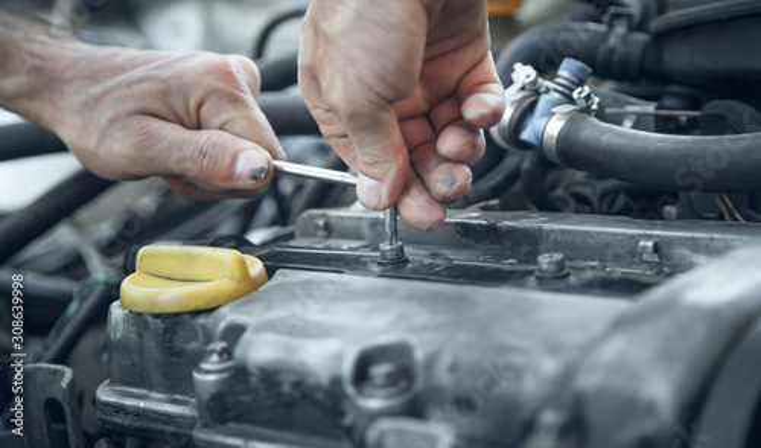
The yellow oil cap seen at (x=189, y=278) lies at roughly 20.8 inches from the camera.
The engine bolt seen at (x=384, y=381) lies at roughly 16.9 inches from the camera.
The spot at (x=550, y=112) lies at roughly 23.9 inches from the camera.
